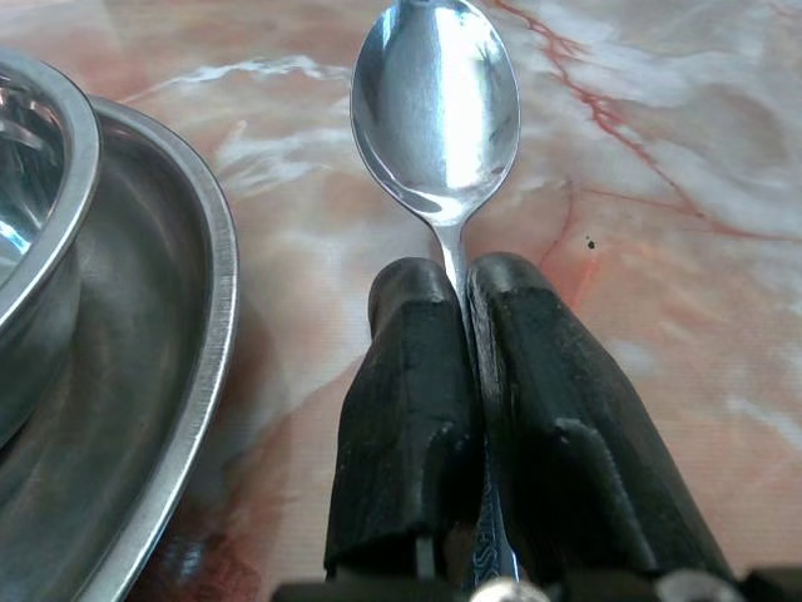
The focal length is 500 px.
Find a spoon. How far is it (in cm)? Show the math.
Location: (435, 107)
Opposite edges: (370, 170), (509, 170)
Size in pixels = 509 - 370 = 139 px
Real size ≈ 3.4 cm
Depth = focal length * real size / size in pixels = 500 * 3.4 / 139 = 12.2 cm
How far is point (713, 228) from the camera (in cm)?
17.1
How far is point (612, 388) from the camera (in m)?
0.063
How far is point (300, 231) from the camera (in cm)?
16.4
